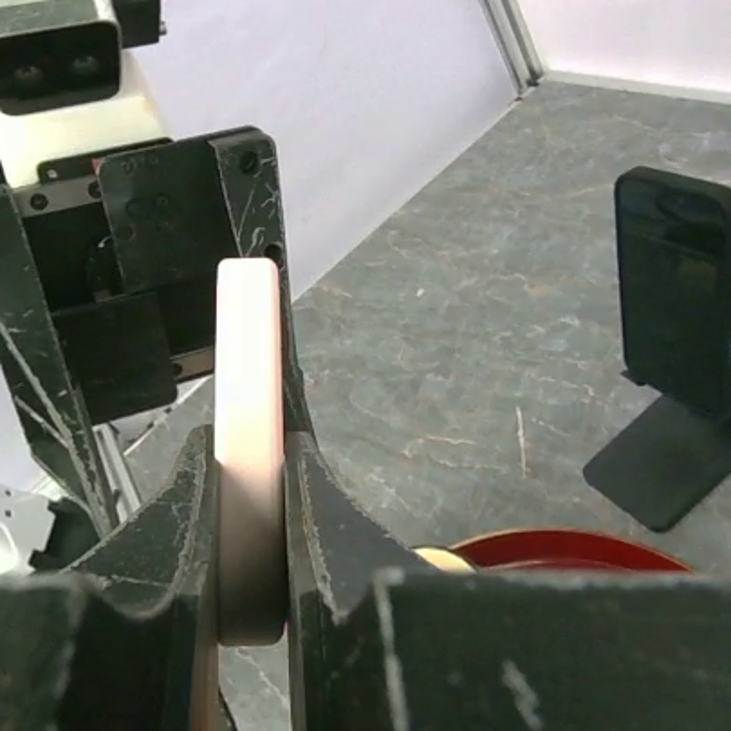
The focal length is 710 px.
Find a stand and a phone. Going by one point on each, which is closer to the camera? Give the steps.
Stand: at (661, 466), depth ≈ 47.6 cm
Phone: at (681, 226), depth ≈ 37.5 cm
Compare the depths: 37.5 < 47.6
Closer: phone
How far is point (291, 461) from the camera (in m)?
0.12
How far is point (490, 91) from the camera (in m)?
0.94
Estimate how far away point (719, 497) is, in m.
0.45
